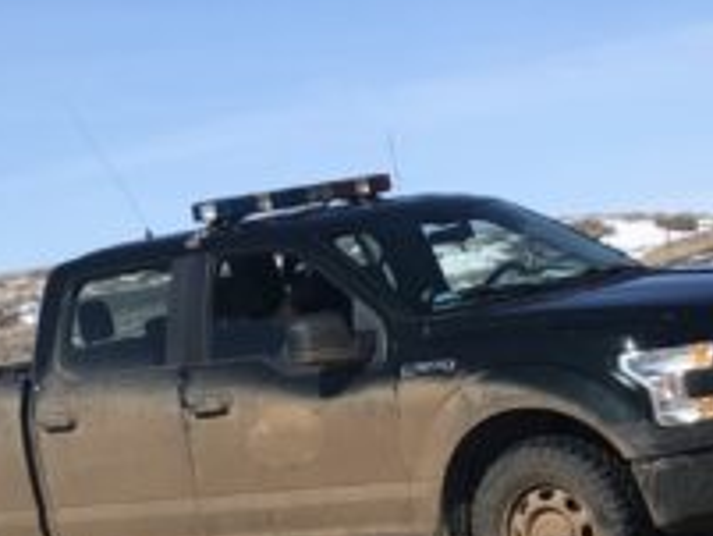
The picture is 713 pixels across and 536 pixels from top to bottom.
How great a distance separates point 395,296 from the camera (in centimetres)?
941

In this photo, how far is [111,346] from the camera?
10188 mm

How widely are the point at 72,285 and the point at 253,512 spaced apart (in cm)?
167

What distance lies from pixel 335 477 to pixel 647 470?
1.52 m

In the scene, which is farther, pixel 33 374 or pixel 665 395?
pixel 33 374

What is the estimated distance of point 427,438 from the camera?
29.6 ft

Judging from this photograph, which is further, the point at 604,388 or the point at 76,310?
the point at 76,310

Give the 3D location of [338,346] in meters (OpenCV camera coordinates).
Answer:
(-0.08, 0.34, 9.09)

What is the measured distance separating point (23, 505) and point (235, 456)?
143cm

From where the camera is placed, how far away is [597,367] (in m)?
8.62

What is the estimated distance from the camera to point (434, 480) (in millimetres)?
9041

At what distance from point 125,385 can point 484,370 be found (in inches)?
79.9

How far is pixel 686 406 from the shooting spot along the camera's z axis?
8506 millimetres

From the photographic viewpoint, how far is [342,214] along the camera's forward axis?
9.98 m

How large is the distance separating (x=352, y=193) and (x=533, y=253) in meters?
0.99

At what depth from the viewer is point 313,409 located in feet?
30.8

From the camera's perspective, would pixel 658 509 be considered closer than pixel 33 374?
Yes

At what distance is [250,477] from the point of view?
9.62 metres

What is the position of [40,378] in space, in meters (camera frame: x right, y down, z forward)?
(-1.60, 0.56, 10.39)

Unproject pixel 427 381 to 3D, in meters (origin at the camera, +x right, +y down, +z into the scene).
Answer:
(0.30, 0.49, 9.04)

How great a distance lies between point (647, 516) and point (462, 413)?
2.85ft
